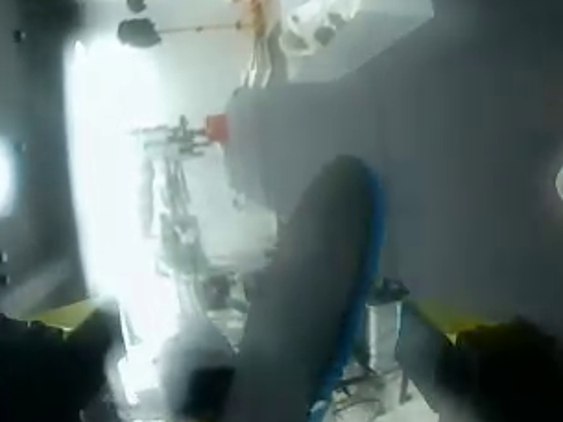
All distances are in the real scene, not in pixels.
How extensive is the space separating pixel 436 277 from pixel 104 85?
15.766 feet

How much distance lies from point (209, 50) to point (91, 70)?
1.552 meters

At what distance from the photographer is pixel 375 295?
6.625ft

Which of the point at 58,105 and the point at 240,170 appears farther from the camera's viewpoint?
the point at 58,105

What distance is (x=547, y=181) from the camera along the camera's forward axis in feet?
0.961

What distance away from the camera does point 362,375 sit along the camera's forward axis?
2038mm

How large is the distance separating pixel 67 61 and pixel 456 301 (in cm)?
517.4

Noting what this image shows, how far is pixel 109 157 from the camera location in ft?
14.425

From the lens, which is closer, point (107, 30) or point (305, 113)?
point (305, 113)

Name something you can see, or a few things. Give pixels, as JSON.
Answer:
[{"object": "insole", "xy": [303, 325]}]

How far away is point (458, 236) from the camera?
1.466ft

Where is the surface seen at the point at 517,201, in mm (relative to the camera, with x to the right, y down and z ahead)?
(234, -2, 336)

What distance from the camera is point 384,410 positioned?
2.600 m

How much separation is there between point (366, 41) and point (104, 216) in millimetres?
4559

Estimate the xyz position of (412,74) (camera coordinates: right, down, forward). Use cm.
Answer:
(18.1, -18.2, 48.8)

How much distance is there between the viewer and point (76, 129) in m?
4.309

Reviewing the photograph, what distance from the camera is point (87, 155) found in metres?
4.358

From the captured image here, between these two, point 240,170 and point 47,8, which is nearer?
point 240,170
